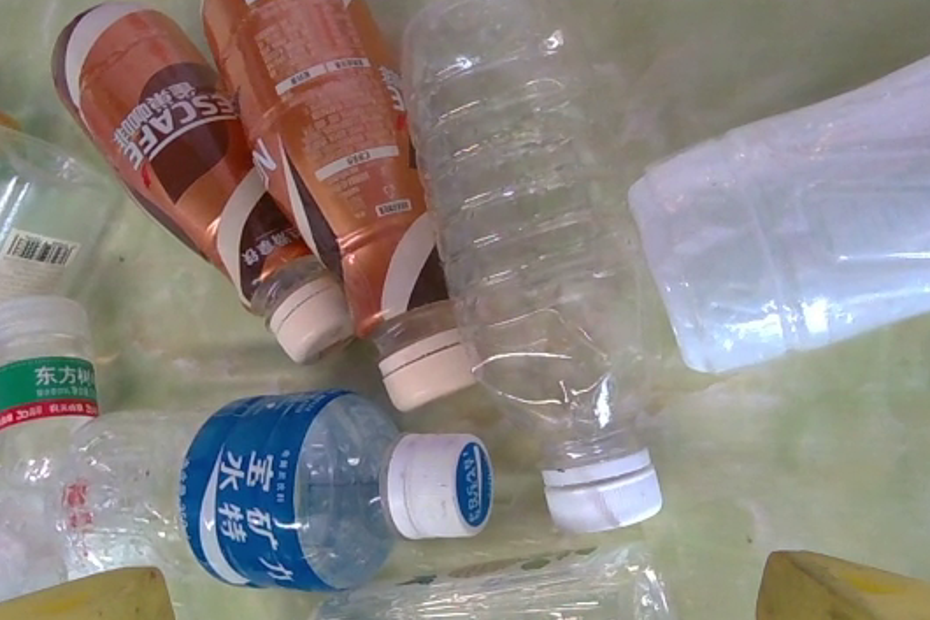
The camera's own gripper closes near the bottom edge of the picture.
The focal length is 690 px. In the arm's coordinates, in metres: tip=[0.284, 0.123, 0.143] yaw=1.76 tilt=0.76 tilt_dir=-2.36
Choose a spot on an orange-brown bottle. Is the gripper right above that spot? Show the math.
Orange-brown bottle: at (135, 83)
Where the gripper would land: (648, 515)
Gap right in the picture ≈ -0.168 m
Gap up in the picture ≈ 0.155 m
Picture right, in the arm's axes = (cos(yaw), sin(yaw)) = (cos(1.76), sin(1.76)) = (-0.188, 0.982)
Picture up, in the arm's axes = (-sin(yaw), cos(yaw)) = (-0.982, -0.188)
Move = gap right × picture right + gap up × picture up = -0.168 × (-0.188, 0.982) + 0.155 × (-0.982, -0.188) = (-0.121, -0.194) m
New position = tip + move = (0.284, 0.123) + (-0.121, -0.194) = (0.163, -0.071) m
Length of the move = √((-0.121)² + (-0.194)²) = 0.229 m
Lined up (within 0.02 m)? 0.229 ≥ 0.02, so no
